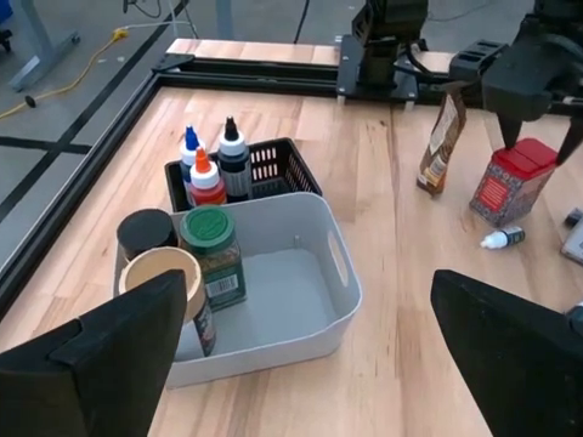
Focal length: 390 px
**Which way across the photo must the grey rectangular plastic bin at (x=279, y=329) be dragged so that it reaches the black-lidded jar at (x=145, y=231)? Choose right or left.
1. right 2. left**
2

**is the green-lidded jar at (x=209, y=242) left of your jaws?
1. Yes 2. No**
1

